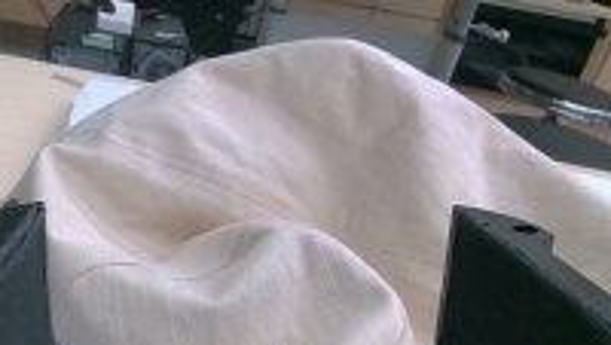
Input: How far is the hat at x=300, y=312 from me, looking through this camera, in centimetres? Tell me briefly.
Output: 19.7 cm from the camera.
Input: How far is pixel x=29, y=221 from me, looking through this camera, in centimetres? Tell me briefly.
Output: 9.6 cm from the camera.
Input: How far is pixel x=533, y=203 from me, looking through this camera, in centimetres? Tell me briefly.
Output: 27.3 cm from the camera.
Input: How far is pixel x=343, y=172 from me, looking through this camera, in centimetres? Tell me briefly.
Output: 27.6 cm from the camera.
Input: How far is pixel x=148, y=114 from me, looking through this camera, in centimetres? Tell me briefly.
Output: 24.8 cm from the camera.
